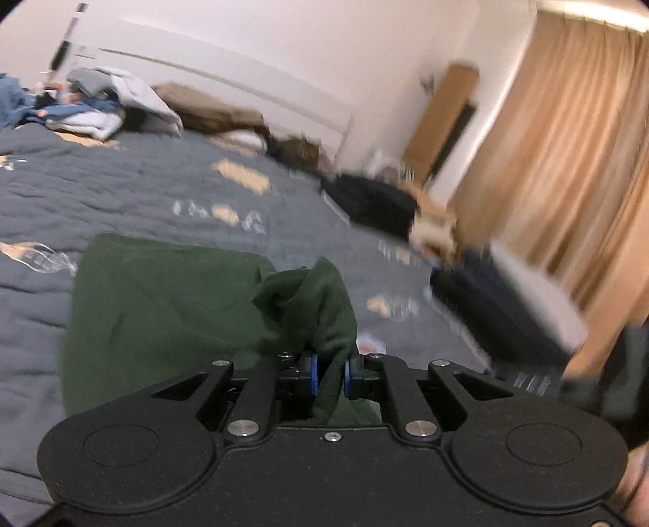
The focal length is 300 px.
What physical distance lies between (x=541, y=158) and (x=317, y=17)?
1614mm

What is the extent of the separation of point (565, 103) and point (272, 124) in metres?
1.78

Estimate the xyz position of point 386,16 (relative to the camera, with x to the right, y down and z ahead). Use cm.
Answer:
(39.1, -182.5, 160.2)

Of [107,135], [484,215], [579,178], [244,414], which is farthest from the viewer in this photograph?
[484,215]

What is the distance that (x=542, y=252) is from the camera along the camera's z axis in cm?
126.5

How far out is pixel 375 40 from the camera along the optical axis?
5.547 ft

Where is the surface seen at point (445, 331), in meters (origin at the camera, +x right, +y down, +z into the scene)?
(0.212, 0.119, 0.537)

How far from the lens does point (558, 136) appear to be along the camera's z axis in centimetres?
119.6

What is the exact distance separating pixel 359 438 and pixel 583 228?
1.52 m

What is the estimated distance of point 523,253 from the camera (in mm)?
1378

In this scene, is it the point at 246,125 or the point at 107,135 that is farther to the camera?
the point at 246,125

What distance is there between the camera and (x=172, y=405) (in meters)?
0.07

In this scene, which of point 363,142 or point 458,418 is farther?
point 363,142

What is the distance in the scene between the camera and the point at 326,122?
1.85 metres

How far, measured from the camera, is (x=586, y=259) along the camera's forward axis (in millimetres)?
1021

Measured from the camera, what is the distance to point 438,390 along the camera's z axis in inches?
3.39

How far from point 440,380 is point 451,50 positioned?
2822 mm

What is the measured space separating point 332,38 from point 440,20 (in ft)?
3.37

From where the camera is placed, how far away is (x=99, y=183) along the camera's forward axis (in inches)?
16.59

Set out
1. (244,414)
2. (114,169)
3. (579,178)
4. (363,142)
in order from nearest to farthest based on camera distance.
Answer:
1. (244,414)
2. (114,169)
3. (579,178)
4. (363,142)

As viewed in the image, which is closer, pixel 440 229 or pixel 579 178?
pixel 579 178

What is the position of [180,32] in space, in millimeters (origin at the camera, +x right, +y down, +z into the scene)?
(-879, -1361, 1175)

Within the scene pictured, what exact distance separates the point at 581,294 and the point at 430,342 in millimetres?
1170
